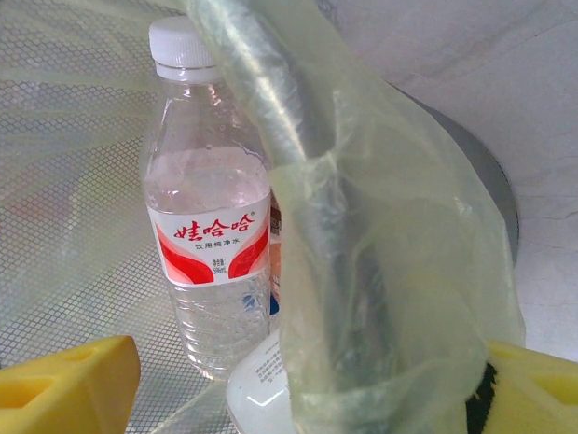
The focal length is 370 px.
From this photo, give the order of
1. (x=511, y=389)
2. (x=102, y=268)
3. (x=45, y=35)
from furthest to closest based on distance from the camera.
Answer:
1. (x=102, y=268)
2. (x=45, y=35)
3. (x=511, y=389)

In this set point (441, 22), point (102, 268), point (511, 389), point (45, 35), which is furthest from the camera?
point (441, 22)

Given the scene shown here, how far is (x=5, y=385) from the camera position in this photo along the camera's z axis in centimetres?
6.9

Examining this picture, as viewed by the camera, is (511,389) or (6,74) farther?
(6,74)

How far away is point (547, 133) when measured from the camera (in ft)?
0.847

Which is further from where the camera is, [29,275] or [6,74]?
[29,275]

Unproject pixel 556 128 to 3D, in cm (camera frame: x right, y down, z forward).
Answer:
(18.6, -6.2, 25.5)

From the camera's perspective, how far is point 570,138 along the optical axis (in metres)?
0.250

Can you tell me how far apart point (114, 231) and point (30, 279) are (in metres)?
0.059

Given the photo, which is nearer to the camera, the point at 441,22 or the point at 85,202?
the point at 85,202

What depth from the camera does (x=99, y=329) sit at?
0.253 m

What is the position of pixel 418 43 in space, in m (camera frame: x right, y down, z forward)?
(0.109, -0.146, 0.308)

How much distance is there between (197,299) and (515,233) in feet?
0.769

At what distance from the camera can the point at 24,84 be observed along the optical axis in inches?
7.24

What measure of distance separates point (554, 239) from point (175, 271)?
25.9cm

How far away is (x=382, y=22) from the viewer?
0.325 metres

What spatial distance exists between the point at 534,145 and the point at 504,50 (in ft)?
0.240

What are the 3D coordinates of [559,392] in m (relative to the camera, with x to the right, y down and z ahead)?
(0.051, 0.033, 0.070)

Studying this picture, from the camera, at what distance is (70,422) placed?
6.6 cm

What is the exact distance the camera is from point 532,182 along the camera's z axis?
0.267m

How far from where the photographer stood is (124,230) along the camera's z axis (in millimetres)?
270

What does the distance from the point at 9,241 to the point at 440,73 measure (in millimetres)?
334

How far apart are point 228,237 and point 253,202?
0.021 m
